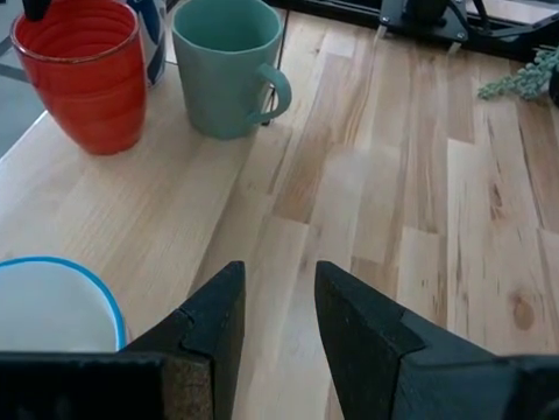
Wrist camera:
- In photo terms, if a rope tied to the red mug seen at x=78, y=47 is pulled rightwards, does the red mug seen at x=78, y=47 move toward the centre or away from the centre?
- toward the centre
- Suppose two grippers wait at opposite side edges of the image. Which one, left or right, has the longer reach to the red mug seen at x=78, y=47?
- right
